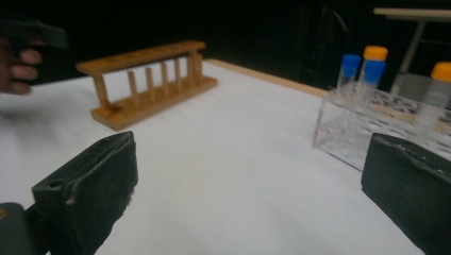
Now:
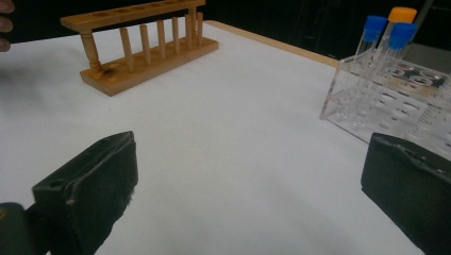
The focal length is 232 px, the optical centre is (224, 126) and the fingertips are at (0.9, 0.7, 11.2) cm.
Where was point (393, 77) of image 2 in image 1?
[373, 107]
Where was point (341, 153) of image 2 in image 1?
[333, 179]
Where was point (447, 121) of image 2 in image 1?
[428, 146]
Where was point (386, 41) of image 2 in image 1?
[362, 76]
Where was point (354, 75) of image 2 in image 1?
[338, 107]
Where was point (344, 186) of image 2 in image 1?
[336, 209]
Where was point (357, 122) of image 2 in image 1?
[347, 150]
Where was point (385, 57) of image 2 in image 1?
[364, 89]
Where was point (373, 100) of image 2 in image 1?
[360, 128]
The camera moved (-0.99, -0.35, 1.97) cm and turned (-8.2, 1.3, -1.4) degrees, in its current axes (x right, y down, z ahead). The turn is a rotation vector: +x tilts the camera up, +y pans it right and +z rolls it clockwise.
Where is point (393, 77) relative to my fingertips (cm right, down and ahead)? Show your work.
Match in image 1: (373, 107)
Lens distortion: small
Corrected for the turn = (373, 107) rotated by (8.2, -1.3, 1.4) degrees = (370, 77)
Shift in x = 370 - 393 = -23 px
Pixels from centre = 370 - 224 = 146 px
Depth = (focal length * move right - pixels from centre * move ahead) / shift = (232 * (-0.99) - 146 * 1.97) / (-23) = (-229.68 - 287.62) / (-23) = -517.3 / (-23) = 22.5 cm
Right of the camera ≈ 16.5 cm
Down from the camera ≈ -4.9 cm
From the fingertips = (right, down, depth) - fingertips = (16.5, -4.9, 22.5) - (0.9, 0.7, 11.2) = (15.6, -5.6, 11.3) cm
If I closed now, would that point be between the fingertips? no
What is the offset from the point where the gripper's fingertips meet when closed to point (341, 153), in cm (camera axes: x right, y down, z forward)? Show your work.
Match in image 1: (333, 179)
Lens distortion: small
Corrected for the turn = (333, 179) rotated by (8.2, -1.3, 1.4) degrees = (323, 147)
Shift in x = 323 - 341 = -18 px
Pixels from centre = 323 - 224 = 99 px
Depth = (focal length * move right - pixels from centre * move ahead) / shift = (232 * (-0.99) - 99 * 1.97) / (-18) = (-229.68 - 195.03) / (-18) = -424.71 / (-18) = 23.6 cm
Right of the camera = (x - centre x) * depth / focal length = (341 - 224) * 23.6 / 232 = 11.9 cm
Down from the camera = (y - centre y) * depth / focal length = (153 - 126) * 23.6 / 232 = 2.7 cm
From the fingertips = (right, down, depth) - fingertips = (11.9, 2.7, 23.6) - (0.9, 0.7, 11.2) = (11.0, 2.0, 12.4) cm
If I closed now, would that point be between the fingertips? no
